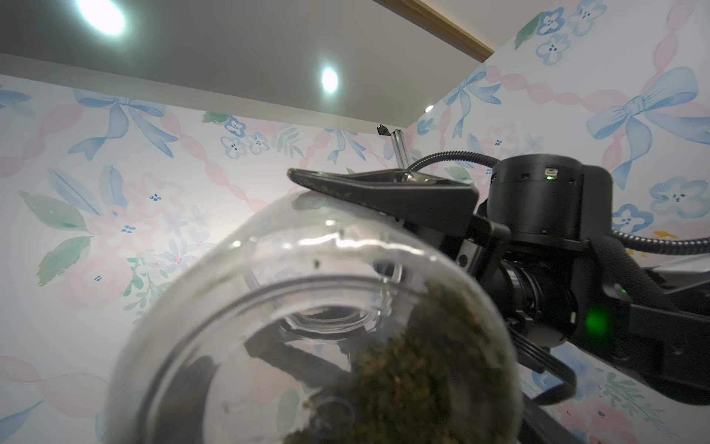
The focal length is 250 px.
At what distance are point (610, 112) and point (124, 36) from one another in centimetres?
211.2

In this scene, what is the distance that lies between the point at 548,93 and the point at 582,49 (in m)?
0.087

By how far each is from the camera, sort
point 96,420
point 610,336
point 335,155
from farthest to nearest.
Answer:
point 335,155
point 96,420
point 610,336

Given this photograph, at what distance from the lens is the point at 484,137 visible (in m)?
0.719

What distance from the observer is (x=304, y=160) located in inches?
28.93

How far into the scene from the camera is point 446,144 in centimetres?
82.0

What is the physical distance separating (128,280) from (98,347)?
105 mm

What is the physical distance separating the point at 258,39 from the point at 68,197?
5.145ft

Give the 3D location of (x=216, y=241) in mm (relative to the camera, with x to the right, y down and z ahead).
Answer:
(-297, 30, 550)

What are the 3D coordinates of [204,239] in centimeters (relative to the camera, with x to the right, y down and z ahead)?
(-31.6, 2.5, 53.8)

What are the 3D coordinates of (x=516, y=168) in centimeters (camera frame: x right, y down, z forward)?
(11.5, -3.8, 17.2)

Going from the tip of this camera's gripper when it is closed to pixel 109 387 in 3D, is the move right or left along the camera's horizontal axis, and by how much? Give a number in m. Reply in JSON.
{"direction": "left", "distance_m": 0.390}

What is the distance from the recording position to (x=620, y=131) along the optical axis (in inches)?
19.76

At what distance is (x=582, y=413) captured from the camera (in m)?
0.605

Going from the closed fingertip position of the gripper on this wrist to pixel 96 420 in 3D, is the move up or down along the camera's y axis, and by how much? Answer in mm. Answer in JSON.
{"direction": "down", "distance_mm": 231}

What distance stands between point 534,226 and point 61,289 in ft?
2.096

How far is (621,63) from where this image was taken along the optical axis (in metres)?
0.492

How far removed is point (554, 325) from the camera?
0.151m

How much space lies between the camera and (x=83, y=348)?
15.56 inches

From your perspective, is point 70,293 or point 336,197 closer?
point 336,197

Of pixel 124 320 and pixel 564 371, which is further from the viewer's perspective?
pixel 124 320

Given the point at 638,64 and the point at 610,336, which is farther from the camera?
the point at 638,64

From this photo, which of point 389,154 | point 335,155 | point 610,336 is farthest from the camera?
point 389,154

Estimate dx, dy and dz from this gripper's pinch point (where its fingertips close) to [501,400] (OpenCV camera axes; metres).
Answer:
(0.037, -0.011, -0.035)

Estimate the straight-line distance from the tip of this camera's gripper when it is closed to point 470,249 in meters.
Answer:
0.074

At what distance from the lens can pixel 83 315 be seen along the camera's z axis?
0.405 m

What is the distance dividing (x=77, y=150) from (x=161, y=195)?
0.144m
